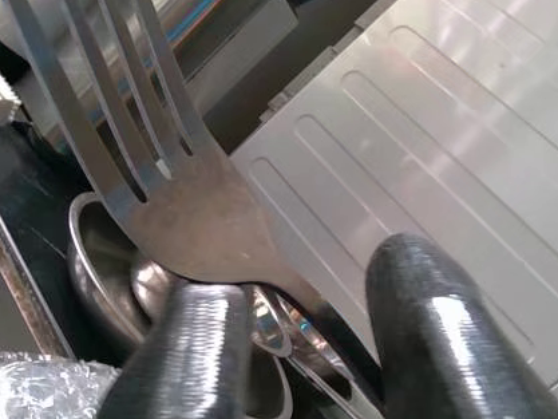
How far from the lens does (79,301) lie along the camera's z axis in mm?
275

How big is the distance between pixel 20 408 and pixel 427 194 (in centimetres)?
53.8

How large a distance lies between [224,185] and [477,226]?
53.5 centimetres

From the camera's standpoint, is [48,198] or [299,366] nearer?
[48,198]

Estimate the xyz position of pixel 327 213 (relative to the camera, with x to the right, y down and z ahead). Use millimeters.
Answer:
(60, 5, 659)

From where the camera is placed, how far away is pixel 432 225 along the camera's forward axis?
2.036ft

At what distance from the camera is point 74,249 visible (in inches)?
10.99

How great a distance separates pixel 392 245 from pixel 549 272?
54.9 cm

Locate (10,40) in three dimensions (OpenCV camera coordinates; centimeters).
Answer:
(-22.9, -14.3, 44.9)

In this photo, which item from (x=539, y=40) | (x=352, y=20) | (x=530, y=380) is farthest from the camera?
(x=352, y=20)

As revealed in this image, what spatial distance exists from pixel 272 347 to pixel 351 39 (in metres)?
0.457

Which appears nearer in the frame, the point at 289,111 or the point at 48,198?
the point at 48,198

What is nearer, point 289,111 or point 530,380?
point 530,380

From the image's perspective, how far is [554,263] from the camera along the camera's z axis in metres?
0.568

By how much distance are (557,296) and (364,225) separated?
8.78 inches

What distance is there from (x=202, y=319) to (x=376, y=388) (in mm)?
36

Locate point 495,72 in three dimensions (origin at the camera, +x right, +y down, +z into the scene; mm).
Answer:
(258, -162, 636)

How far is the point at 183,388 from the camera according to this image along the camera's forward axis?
61mm

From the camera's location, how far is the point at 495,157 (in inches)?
24.15

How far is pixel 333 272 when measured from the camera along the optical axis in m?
0.638

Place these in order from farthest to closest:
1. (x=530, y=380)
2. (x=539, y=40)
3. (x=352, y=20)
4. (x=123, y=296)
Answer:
(x=352, y=20), (x=539, y=40), (x=123, y=296), (x=530, y=380)

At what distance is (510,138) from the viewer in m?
0.613

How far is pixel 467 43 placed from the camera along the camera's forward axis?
65.4cm
